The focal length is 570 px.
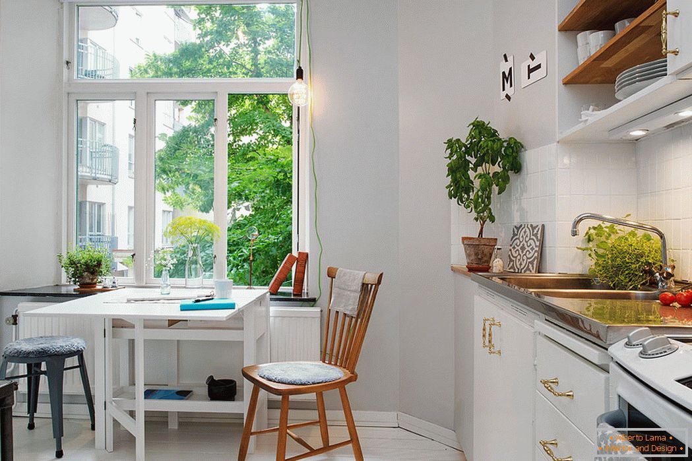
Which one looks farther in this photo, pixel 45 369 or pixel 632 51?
pixel 45 369

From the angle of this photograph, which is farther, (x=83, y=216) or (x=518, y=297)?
(x=83, y=216)

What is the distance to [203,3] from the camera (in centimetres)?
395

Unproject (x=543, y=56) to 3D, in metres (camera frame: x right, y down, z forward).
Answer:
(0.88, -0.78, 2.56)

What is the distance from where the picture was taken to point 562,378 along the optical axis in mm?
1374

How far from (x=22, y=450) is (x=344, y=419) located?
1.79 m

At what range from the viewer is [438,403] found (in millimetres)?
3332

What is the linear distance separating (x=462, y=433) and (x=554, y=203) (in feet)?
4.29

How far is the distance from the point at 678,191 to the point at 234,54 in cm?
293

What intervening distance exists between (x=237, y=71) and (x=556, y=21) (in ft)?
7.36

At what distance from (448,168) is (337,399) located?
1.62 metres

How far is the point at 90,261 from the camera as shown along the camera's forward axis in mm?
3711

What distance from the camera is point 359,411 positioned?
3.60 m

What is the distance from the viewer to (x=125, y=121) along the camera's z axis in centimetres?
401

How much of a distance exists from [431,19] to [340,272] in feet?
5.27

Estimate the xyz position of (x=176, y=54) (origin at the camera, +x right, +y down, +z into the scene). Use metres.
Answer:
(-1.17, -1.22, 3.97)

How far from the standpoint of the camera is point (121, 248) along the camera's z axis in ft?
13.1

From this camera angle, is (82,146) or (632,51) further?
(82,146)

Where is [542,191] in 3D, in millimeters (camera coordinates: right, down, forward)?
(896, -177, 2613)

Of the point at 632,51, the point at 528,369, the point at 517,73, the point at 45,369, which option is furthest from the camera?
the point at 45,369

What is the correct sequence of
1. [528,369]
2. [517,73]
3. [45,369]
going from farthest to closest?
[45,369] > [517,73] > [528,369]

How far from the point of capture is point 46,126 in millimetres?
3906

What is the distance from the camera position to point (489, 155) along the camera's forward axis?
2.82 metres
